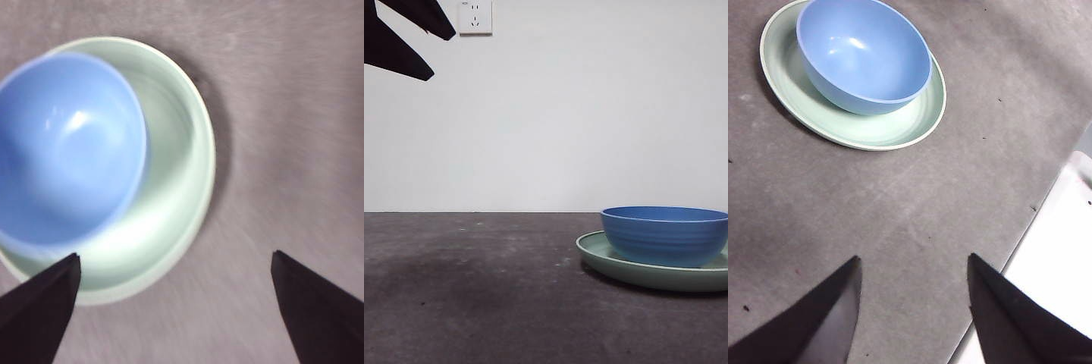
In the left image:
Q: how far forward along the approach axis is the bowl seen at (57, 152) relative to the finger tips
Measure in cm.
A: 18.5
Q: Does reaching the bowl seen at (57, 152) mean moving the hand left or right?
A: left
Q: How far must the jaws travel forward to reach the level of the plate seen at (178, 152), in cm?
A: 15.6
